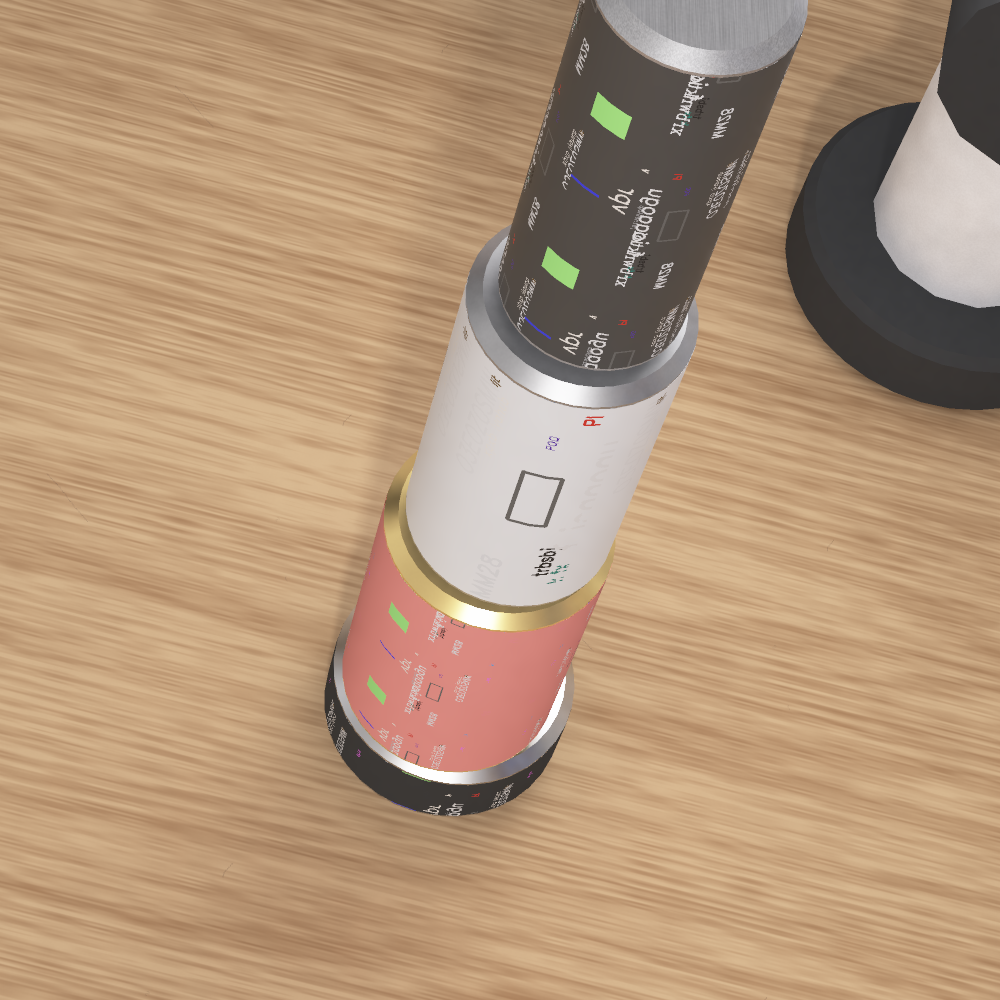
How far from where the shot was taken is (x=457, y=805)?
0.975m

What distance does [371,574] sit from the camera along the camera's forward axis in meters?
0.902

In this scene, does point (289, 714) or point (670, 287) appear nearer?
point (670, 287)

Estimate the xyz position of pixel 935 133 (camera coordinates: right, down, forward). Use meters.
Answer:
(0.162, -0.136, 1.049)

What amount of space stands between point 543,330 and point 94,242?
1.227ft

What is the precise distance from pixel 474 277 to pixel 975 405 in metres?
0.385

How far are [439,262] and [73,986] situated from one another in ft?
1.088

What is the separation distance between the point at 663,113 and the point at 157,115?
1.604ft

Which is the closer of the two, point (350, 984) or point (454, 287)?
point (350, 984)

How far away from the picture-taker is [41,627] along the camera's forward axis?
3.271 ft

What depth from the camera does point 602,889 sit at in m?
0.983

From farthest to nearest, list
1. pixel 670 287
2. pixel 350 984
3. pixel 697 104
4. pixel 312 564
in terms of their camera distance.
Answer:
pixel 312 564 > pixel 350 984 > pixel 670 287 > pixel 697 104

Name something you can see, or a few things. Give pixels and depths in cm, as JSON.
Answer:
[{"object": "can", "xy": [639, 170], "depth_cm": 68.9}]

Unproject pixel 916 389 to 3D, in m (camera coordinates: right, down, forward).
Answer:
(0.163, -0.043, 1.105)

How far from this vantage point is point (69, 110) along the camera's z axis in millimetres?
1115

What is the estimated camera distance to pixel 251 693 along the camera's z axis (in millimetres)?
998

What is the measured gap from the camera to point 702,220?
71.2 cm

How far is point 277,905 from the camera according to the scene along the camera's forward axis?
0.959 m
